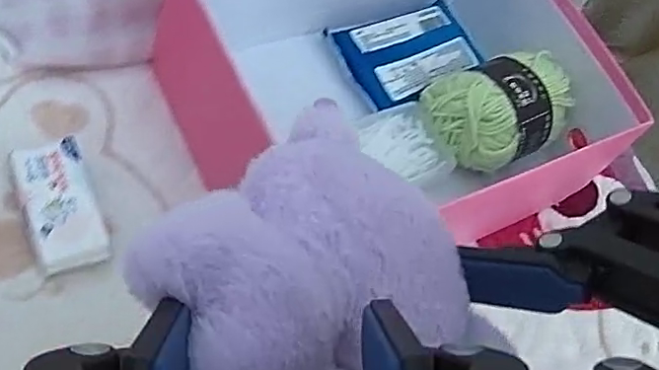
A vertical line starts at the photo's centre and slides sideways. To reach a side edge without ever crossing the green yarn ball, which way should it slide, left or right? left
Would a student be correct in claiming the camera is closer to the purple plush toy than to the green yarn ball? yes
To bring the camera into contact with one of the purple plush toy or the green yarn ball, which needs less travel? the purple plush toy
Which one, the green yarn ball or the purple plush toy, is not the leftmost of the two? the green yarn ball
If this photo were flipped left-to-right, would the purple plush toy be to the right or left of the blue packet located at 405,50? right
